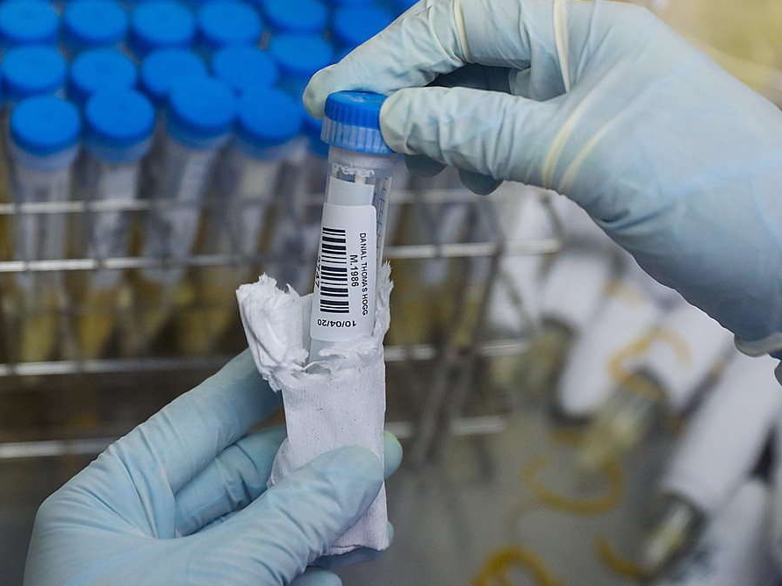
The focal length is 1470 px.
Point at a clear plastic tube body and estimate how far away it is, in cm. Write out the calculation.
Pixel: (349, 247)
Edge pixels: (318, 358), (364, 153)
Size in pixels = sqrt((364 - 318)^2 + (358 - 153)^2) = 210 px
Actual size: about 6.3 cm
Depth = focal length * actual size / size in pixels = 1470 * 6.3 / 210 = 44.1 cm
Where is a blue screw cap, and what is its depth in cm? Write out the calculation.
Pixel: (355, 122)
Edge pixels: (328, 96), (386, 153)
Size in pixels = sqrt((386 - 328)^2 + (153 - 96)^2) = 81 px
Actual size: about 2.4 cm
Depth = focal length * actual size / size in pixels = 1470 * 2.4 / 81 = 43.6 cm
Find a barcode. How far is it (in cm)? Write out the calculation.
Pixel: (333, 272)
Edge pixels: (333, 228), (333, 312)
Size in pixels = 312 - 228 = 84 px
Actual size: about 2.5 cm
Depth = focal length * actual size / size in pixels = 1470 * 2.5 / 84 = 43.8 cm
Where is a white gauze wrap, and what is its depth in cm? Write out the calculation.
Pixel: (322, 389)
Edge pixels: (272, 278), (381, 549)
Size in pixels = sqrt((381 - 272)^2 + (549 - 278)^2) = 292 px
Actual size: about 9.0 cm
Depth = focal length * actual size / size in pixels = 1470 * 9.0 / 292 = 45.3 cm
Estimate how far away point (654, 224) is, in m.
0.441
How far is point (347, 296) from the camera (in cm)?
44.2
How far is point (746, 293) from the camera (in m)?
0.451
